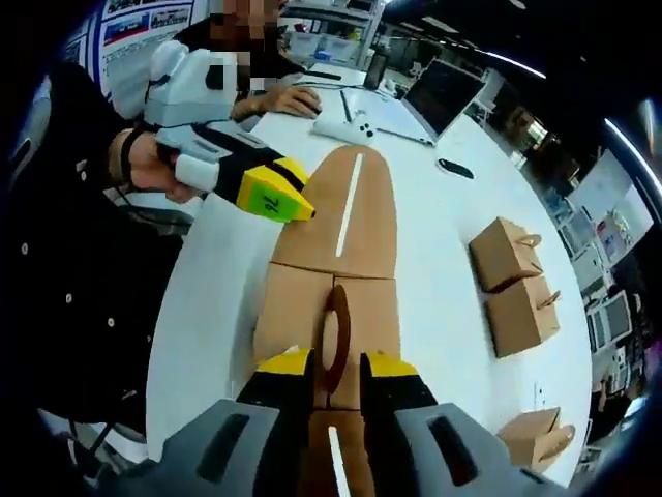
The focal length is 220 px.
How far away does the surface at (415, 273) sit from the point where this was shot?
27.5 cm

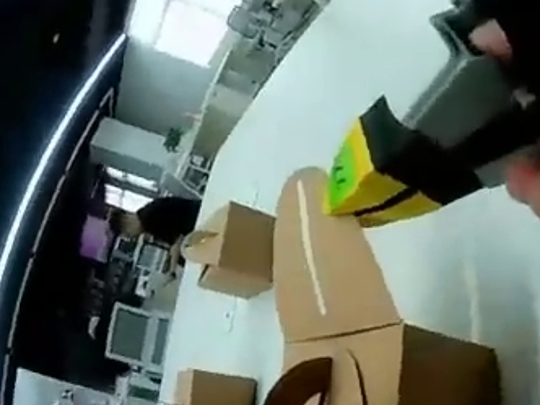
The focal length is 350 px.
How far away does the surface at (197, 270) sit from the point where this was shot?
93.9 cm

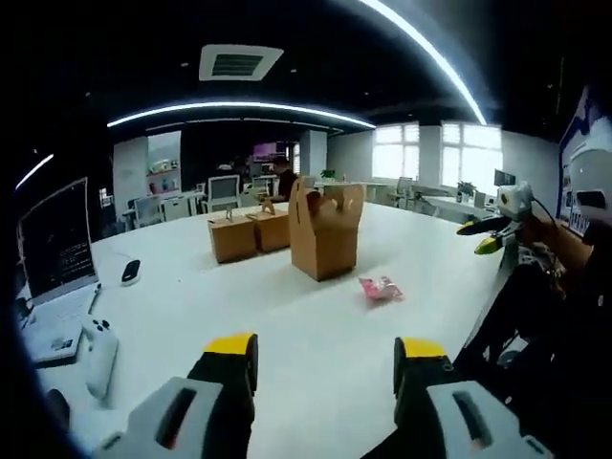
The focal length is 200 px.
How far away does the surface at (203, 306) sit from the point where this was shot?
26.5 cm

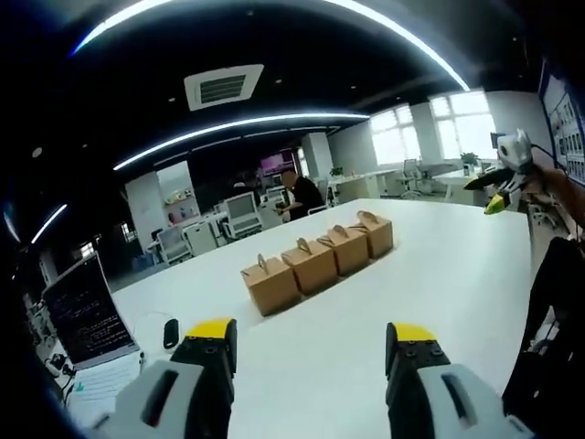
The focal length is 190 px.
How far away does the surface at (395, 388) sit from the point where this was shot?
6.0 cm

